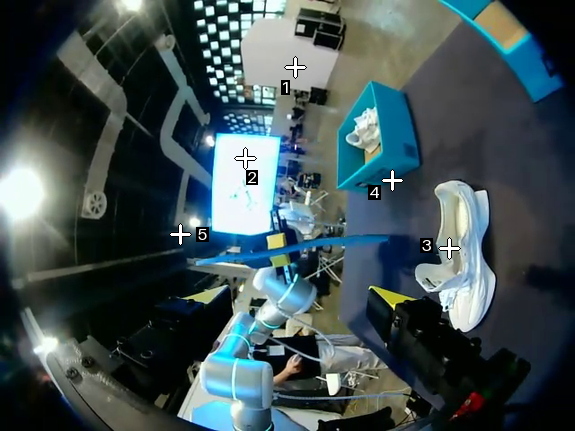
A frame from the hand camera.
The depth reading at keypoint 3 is 0.27 m.
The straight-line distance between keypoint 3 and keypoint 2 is 1.76 m.
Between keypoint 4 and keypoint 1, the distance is 5.74 m.
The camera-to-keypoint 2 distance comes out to 1.70 m.
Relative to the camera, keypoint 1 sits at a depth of 4.26 m.
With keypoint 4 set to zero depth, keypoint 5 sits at 4.63 m.
